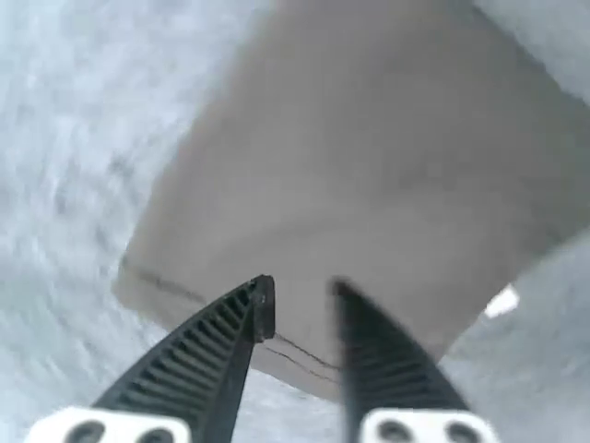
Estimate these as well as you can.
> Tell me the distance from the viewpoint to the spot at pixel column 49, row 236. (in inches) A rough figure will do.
8 inches.
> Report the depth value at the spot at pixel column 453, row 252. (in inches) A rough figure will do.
8 inches.
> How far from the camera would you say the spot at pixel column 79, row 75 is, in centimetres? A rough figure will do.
17 centimetres.
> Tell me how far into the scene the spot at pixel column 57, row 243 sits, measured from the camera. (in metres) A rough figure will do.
0.20 metres.
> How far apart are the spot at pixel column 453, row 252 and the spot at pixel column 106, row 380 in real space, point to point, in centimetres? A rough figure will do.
20 centimetres.
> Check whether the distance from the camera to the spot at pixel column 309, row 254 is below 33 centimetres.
Yes.
